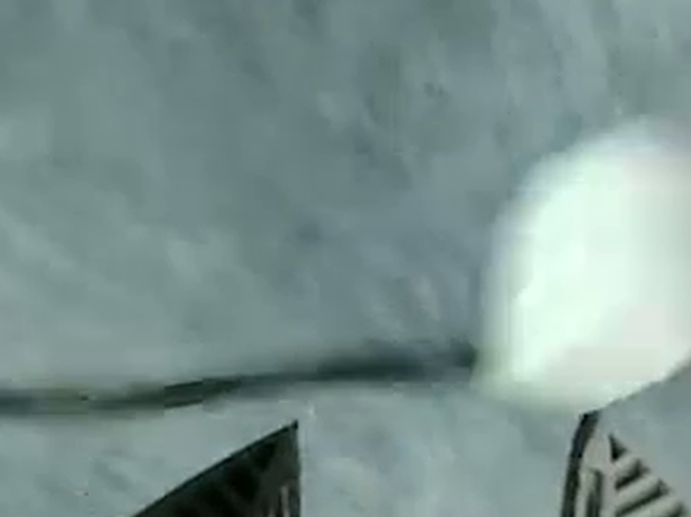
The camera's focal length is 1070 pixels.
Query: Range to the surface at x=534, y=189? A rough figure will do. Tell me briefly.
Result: 199 mm.
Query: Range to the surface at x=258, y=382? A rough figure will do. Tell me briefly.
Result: 220 mm.
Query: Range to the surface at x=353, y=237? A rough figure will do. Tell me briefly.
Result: 207 mm.
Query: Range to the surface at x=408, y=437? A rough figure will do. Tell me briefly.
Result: 220 mm.
